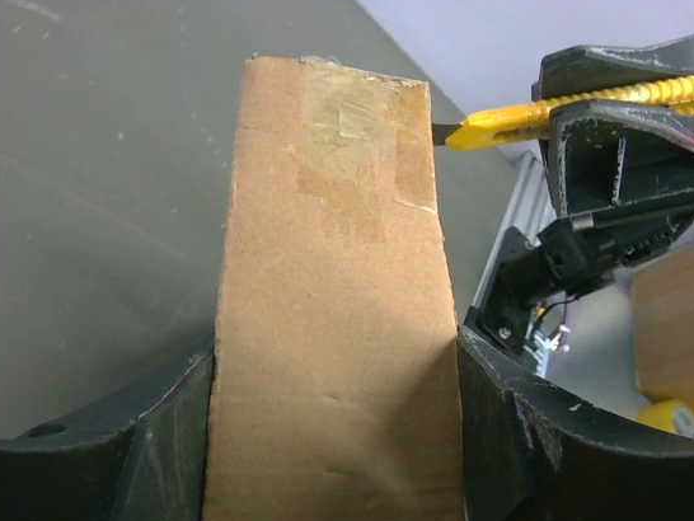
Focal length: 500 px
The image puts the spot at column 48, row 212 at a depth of 35 cm.
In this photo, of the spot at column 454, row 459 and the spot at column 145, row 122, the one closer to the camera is the spot at column 454, row 459.
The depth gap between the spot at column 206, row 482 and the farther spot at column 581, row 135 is 8 cm.
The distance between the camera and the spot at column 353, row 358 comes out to 12 cm.
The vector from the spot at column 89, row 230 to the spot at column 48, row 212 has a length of 3 cm.
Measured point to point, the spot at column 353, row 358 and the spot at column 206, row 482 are 4 cm apart.
